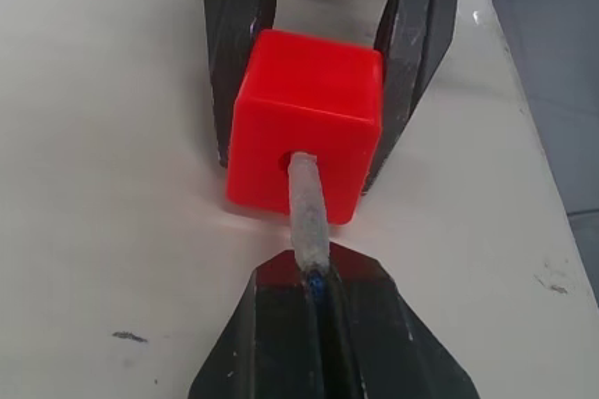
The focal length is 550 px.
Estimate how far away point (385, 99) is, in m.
0.119
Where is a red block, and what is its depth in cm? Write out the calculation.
Location: (306, 132)
Endpoints: (234, 113), (378, 141)
Span in pixels = √((378 - 234)² + (141 - 113)²) = 147 px
Actual span ≈ 2.9 cm
Distance = focal length · actual span / span in pixels = 550 · 2.9 / 147 = 10.9 cm
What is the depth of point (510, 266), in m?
0.130
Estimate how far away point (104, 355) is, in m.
0.102
